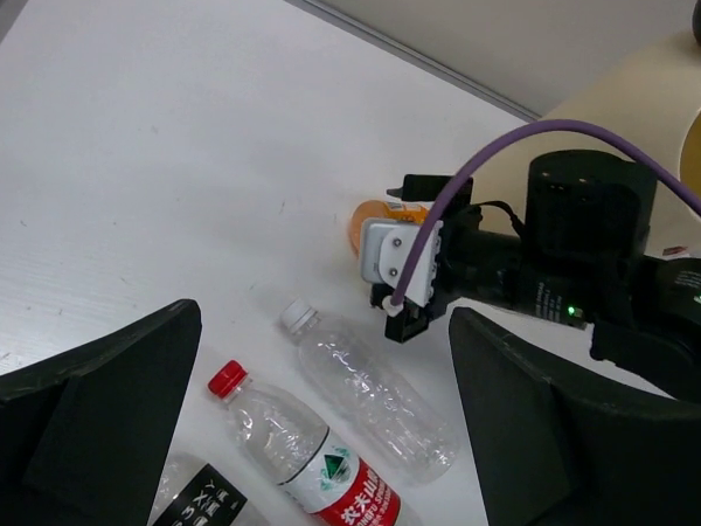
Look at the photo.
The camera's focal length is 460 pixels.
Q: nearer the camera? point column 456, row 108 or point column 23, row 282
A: Should be point column 23, row 282.
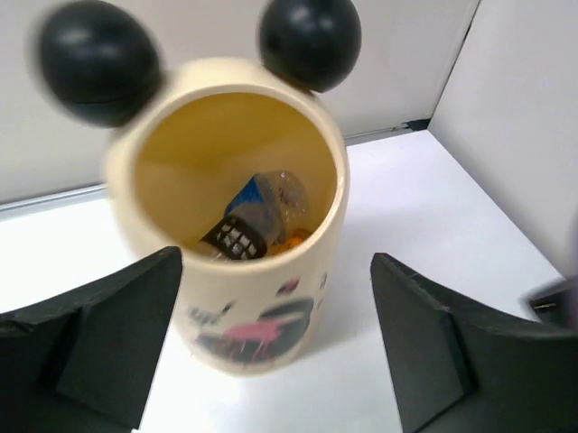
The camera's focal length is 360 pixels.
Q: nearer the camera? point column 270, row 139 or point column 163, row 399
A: Should be point column 270, row 139.
